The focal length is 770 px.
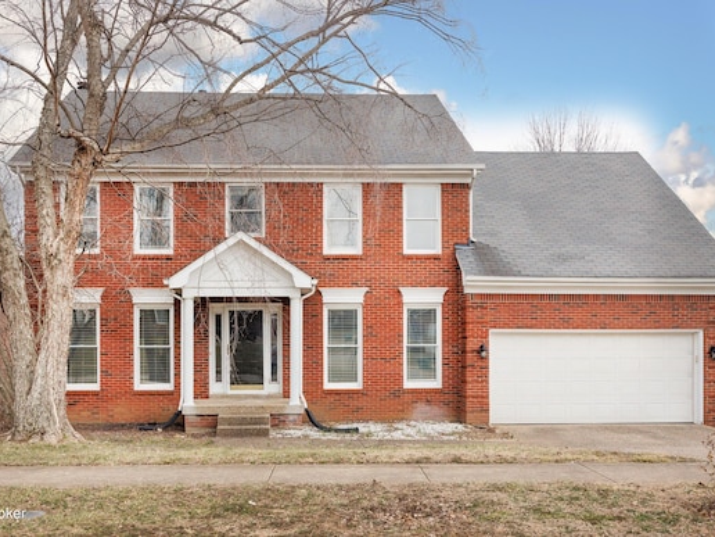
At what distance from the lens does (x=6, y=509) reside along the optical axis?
765 cm

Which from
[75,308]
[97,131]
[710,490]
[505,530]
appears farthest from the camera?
[75,308]

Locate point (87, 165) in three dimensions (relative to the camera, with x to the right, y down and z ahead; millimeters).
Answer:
(-4477, -1704, 12628)

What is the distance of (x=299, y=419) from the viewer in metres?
16.4

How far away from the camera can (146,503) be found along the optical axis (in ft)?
26.0

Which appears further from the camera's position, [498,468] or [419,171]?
[419,171]

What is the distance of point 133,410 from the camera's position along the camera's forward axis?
666 inches

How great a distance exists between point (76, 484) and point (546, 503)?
5.31 meters

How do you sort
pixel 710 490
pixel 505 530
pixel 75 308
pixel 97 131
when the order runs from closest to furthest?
1. pixel 505 530
2. pixel 710 490
3. pixel 97 131
4. pixel 75 308

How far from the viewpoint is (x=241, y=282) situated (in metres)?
16.2

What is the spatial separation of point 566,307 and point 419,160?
4594 mm

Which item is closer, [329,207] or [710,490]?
[710,490]

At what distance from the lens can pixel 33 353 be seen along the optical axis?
12.8 m

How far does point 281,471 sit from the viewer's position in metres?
9.73

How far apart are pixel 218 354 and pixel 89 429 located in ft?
10.4

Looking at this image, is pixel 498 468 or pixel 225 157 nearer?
pixel 498 468

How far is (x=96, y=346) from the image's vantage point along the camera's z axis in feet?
55.6

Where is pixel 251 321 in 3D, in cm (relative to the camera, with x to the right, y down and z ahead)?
(-244, 121, 1760)

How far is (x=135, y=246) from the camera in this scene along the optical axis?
1716cm

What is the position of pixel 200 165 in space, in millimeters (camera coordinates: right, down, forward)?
(-3421, -2231, 16621)

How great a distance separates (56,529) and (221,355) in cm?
1052

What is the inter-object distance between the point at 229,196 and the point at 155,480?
30.2ft

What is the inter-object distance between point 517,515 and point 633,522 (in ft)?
3.55
